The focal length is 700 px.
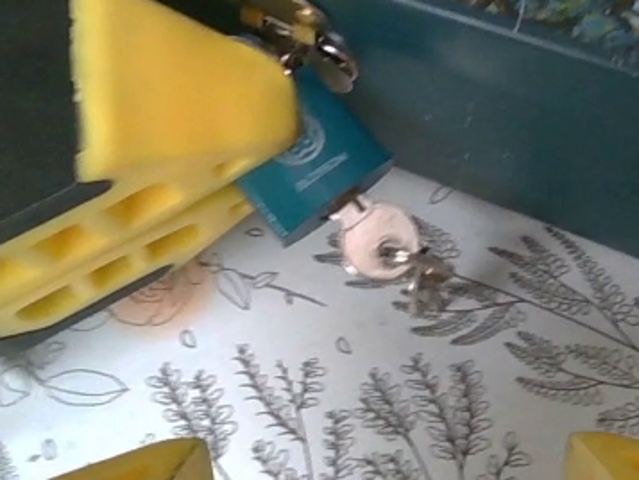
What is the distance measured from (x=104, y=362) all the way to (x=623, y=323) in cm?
12.1

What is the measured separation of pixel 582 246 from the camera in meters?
0.156

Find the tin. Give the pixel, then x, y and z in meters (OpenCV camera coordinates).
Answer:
[605,113], at (0.043, -0.019, 0.101)

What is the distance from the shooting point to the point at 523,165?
0.438ft

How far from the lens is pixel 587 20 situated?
92 mm

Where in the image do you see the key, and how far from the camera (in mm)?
[378, 246], 125 mm

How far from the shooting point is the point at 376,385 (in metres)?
0.158

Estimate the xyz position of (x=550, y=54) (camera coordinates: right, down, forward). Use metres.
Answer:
(0.032, -0.026, 0.094)

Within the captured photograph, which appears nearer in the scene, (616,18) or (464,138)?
(616,18)

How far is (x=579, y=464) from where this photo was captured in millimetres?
86

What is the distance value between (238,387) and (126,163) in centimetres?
7.9

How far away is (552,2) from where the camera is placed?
94mm

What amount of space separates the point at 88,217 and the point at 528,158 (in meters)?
0.078

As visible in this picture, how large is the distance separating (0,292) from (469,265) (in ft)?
0.318

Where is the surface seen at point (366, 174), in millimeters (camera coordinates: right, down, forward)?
(8, -11, 121)

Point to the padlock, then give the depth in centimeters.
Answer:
(324, 169), 12.1 centimeters

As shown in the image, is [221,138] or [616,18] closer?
[616,18]

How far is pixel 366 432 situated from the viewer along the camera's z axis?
156mm

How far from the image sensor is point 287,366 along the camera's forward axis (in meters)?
0.164
